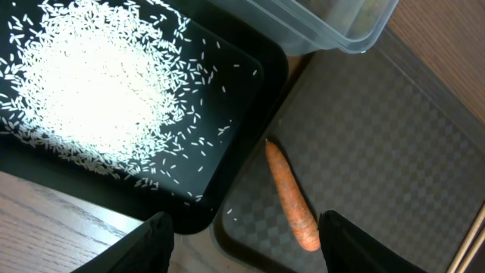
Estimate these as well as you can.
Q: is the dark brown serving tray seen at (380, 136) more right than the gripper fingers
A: Yes
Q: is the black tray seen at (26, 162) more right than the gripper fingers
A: No
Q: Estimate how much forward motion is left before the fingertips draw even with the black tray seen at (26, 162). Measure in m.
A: About 0.102 meters
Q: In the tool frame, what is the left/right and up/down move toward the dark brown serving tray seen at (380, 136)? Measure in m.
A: 0.165 meters right, 0.058 meters down
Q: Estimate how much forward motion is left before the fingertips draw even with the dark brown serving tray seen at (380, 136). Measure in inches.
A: About 7.8 inches
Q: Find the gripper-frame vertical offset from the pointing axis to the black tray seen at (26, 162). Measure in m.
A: 0.037 meters down
